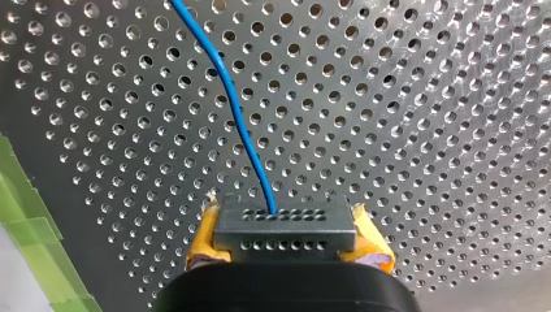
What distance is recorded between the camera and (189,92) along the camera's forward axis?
0.281 m

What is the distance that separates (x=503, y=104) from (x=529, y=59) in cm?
3.5

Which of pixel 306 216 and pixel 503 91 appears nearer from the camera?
pixel 306 216

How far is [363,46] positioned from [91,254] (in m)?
0.283

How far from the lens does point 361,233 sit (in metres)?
0.119

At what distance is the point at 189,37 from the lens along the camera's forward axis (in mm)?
264

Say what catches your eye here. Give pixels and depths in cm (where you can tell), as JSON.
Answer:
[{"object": "grey connector", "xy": [286, 228], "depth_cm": 11.3}, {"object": "blue cable", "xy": [241, 122]}]

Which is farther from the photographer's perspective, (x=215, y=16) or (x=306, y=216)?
(x=215, y=16)

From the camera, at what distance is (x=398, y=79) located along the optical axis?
28.1 cm

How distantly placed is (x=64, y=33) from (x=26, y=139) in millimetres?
89

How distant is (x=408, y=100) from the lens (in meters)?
0.288

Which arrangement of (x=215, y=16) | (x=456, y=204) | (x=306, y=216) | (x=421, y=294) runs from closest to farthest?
(x=306, y=216)
(x=215, y=16)
(x=456, y=204)
(x=421, y=294)

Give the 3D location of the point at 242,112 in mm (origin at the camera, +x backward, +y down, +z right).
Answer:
(-289, -40, -26)

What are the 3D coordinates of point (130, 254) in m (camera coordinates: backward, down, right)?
(-0.346, 0.077, -0.129)

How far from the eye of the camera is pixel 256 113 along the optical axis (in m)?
0.292

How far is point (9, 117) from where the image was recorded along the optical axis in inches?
11.27

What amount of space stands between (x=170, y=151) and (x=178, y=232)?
75 mm

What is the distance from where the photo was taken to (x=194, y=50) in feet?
0.878
